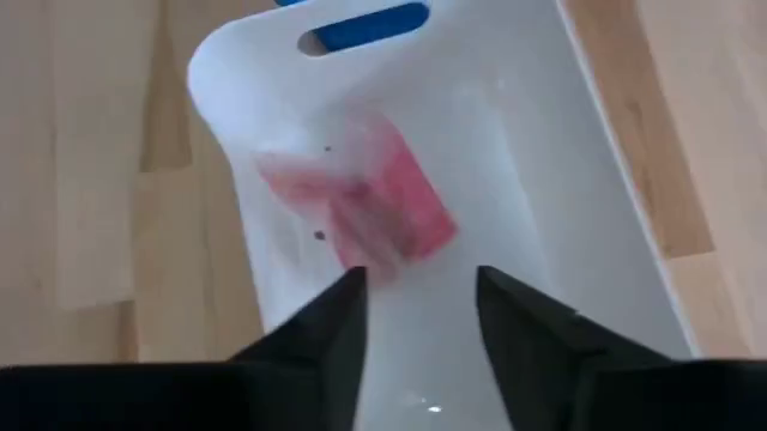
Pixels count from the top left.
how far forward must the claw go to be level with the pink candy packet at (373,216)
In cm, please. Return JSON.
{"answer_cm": 9.4}
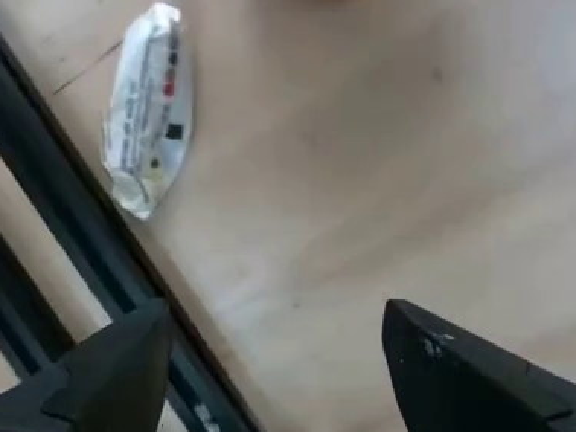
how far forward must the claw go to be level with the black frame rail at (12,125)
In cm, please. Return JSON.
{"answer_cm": 10.3}
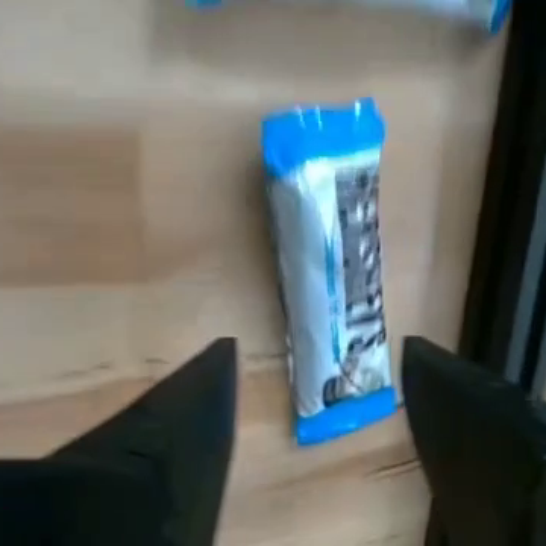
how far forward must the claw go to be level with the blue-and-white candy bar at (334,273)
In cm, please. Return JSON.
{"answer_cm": 2.2}
